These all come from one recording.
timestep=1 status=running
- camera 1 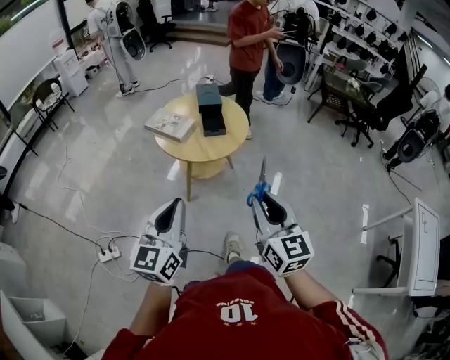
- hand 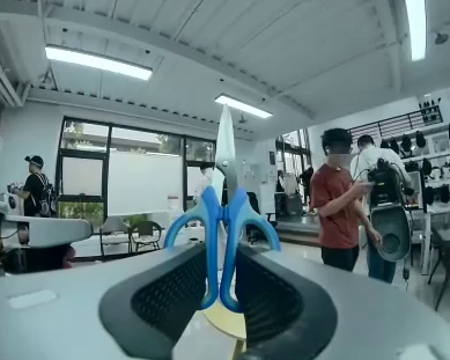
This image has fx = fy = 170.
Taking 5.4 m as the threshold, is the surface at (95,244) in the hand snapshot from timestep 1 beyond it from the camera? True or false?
false
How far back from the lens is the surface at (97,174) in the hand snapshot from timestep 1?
2.80 m
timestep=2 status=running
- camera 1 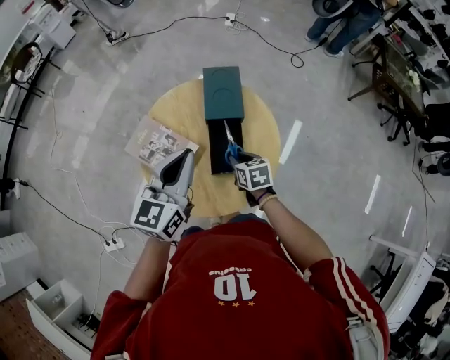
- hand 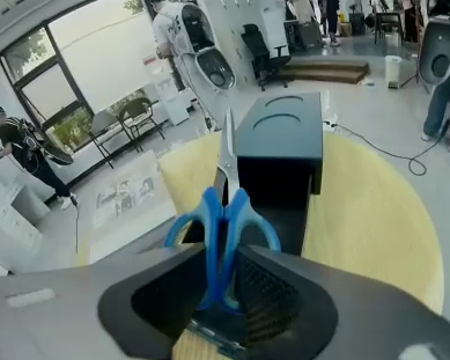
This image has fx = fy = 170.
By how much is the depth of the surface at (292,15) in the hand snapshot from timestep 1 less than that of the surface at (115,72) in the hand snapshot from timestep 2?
1.01 m
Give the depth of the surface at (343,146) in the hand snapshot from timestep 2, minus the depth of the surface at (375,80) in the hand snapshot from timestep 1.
-1.81 m
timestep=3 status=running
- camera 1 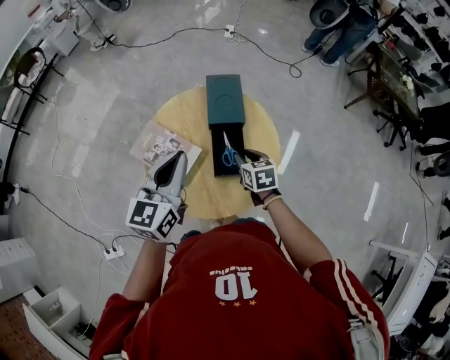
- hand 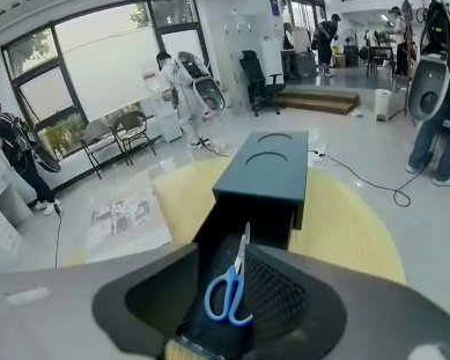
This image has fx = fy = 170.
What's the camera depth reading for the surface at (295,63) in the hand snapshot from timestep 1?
1.93 m
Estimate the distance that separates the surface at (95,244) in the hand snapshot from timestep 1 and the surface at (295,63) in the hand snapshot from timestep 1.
4.14 m
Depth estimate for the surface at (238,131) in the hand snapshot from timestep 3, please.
2.43 m
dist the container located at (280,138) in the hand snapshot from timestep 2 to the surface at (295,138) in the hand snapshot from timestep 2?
0.02 m
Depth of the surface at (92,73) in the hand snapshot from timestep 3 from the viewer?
2.02 m
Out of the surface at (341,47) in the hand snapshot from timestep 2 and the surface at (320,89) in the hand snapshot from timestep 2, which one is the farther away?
the surface at (341,47) in the hand snapshot from timestep 2
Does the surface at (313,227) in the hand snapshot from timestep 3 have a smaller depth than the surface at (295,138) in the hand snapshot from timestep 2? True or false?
false
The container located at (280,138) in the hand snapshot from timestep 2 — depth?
0.24 m
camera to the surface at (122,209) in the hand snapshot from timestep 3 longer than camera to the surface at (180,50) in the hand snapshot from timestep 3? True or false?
false
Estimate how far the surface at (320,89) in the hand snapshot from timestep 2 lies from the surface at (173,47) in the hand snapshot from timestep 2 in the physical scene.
1.95 m
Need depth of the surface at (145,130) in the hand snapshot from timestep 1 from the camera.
3.38 m
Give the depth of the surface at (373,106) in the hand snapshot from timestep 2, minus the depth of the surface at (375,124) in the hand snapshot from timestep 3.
-0.35 m
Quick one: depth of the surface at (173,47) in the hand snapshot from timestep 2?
1.20 m
